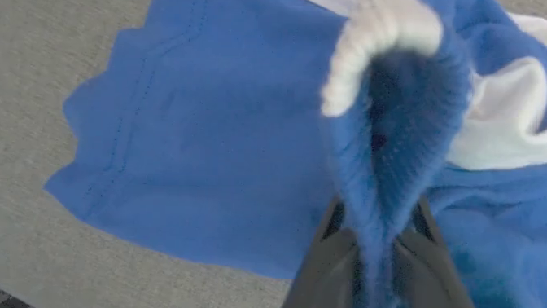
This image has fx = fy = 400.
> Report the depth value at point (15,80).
21.5 centimeters
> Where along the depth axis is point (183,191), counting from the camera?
18.1 centimeters
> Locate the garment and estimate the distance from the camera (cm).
(207,119), 17.7 centimeters
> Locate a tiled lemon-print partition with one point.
no tiled lemon-print partition in this image
